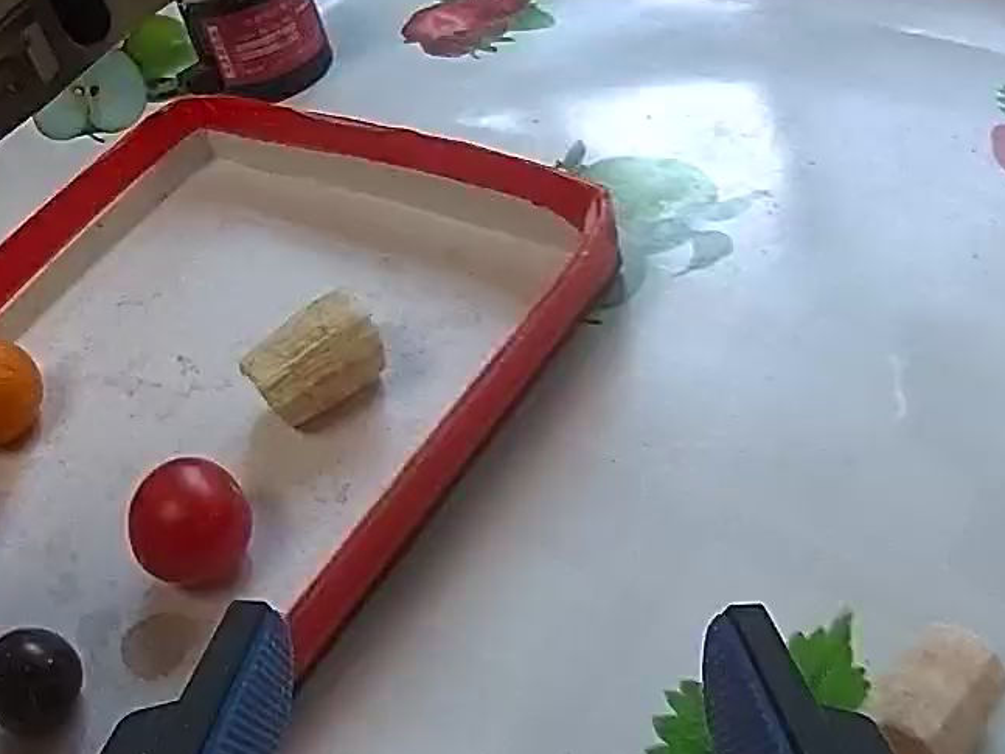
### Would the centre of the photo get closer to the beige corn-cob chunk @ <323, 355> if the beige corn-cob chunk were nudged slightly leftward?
No

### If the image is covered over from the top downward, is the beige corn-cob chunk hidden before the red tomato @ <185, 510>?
Yes

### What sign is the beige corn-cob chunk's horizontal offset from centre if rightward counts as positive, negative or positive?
Negative

